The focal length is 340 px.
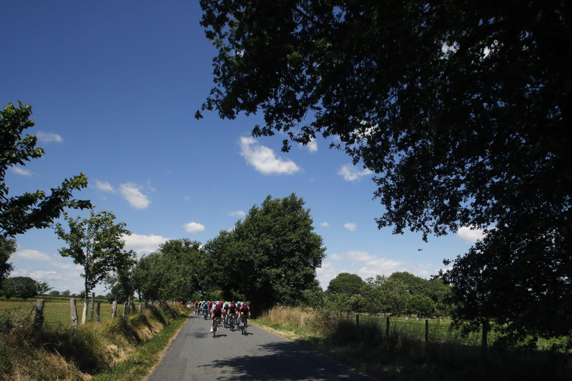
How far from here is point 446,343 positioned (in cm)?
969

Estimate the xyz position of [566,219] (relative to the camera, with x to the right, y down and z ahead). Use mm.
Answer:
(5026, 517, 6078)

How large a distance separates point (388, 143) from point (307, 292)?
3200 cm

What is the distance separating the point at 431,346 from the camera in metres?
9.75

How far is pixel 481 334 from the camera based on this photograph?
9.14 metres

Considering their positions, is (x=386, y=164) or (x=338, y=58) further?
(x=386, y=164)

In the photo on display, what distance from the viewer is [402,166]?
31.3 ft

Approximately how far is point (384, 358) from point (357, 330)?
326 cm

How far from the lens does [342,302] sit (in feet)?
117

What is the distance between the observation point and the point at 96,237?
13016mm

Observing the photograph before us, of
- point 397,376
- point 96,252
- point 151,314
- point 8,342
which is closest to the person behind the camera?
point 8,342

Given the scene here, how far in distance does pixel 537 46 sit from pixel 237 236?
42.4m

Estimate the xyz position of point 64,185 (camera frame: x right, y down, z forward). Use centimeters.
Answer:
(-421, -10, 646)

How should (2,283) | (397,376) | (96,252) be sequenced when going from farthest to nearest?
(2,283)
(96,252)
(397,376)

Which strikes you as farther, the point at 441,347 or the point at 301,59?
the point at 441,347

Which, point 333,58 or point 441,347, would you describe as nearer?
point 333,58

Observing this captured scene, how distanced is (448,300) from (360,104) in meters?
5.18

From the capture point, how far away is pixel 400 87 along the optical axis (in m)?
7.86

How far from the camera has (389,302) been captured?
79.4 metres

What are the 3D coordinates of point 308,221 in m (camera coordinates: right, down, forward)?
(2.70, 3.71, 41.06)

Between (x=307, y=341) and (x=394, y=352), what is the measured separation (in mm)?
5051

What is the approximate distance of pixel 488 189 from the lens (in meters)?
7.36

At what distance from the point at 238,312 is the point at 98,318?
31.0ft
